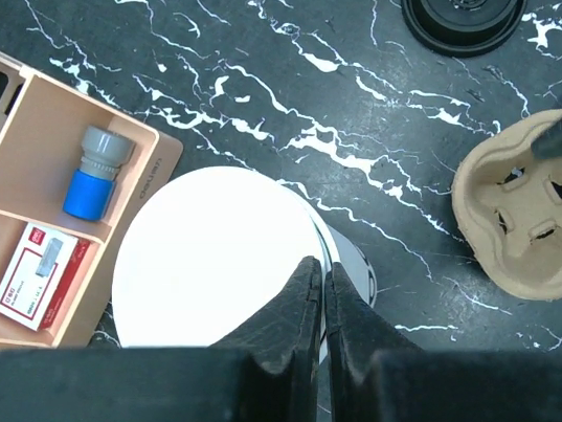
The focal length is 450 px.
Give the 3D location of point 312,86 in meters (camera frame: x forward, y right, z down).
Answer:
(0.334, 0.024, -0.092)

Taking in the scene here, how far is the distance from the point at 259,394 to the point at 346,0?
1.121 feet

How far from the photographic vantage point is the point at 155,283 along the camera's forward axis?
0.547ft

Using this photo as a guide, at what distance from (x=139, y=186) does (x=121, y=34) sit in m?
0.131

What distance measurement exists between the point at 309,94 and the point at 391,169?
82 millimetres

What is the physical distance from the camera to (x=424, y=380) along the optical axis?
0.102ft

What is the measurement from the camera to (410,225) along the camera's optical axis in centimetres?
31.8

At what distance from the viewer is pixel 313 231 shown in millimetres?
158

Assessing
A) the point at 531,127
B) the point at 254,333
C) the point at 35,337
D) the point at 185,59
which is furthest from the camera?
the point at 185,59

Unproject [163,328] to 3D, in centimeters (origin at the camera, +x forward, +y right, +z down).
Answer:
(16.6, -4.1, 4.2)

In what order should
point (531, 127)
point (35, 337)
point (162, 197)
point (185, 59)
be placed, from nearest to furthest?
point (162, 197)
point (531, 127)
point (35, 337)
point (185, 59)

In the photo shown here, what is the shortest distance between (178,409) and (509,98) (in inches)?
13.32

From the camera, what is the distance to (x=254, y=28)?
344 mm

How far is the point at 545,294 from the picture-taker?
0.841 feet

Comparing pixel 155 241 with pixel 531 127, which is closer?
pixel 155 241

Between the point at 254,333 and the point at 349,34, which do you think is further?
the point at 349,34

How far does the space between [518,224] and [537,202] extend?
0.79 inches

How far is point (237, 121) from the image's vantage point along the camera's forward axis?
1.128 ft

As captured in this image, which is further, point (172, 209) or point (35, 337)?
point (35, 337)

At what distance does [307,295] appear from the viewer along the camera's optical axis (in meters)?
0.109

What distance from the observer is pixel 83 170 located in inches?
13.10

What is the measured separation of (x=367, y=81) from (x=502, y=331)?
0.670 feet

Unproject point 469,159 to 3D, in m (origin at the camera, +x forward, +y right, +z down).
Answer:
(0.267, 0.116, -0.032)
